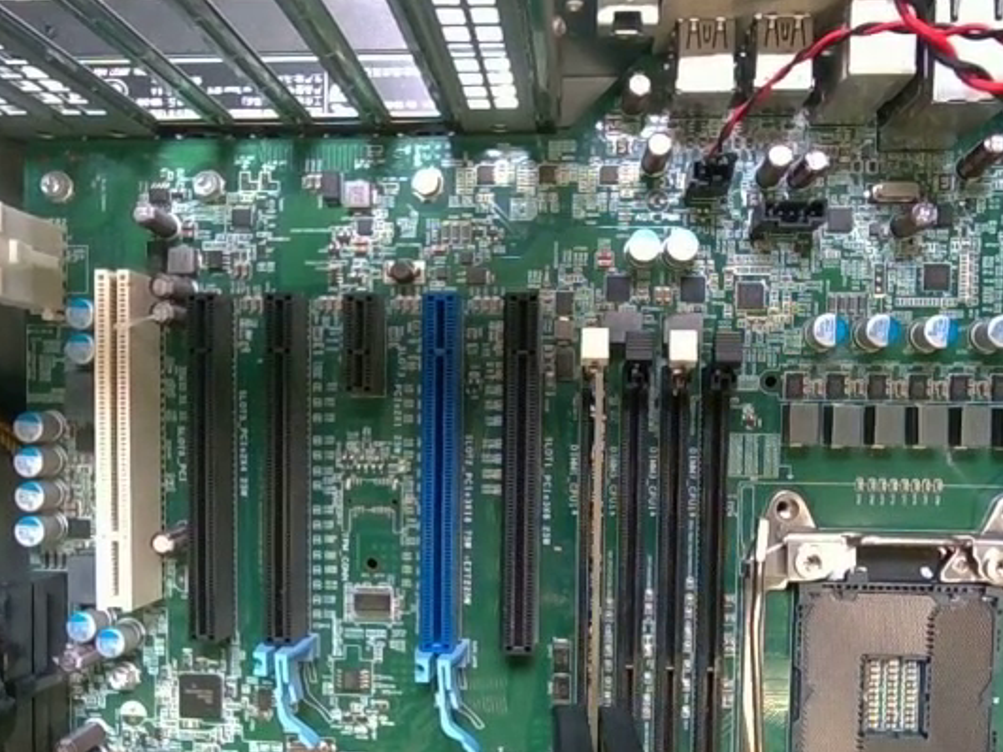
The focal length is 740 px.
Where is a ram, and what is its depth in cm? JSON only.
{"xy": [594, 555], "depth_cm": 19.2}
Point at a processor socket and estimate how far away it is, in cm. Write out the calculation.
Location: (900, 685)
Edges: (796, 691), (990, 699)
Size in pixels = sqrt((990 - 796)^2 + (699 - 691)^2) = 194 px
Real size ≈ 4.9 cm
Depth = focal length * real size / size in pixels = 740 * 4.9 / 194 = 18.7 cm
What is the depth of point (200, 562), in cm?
19.4
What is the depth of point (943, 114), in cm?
16.5
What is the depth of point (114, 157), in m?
0.198
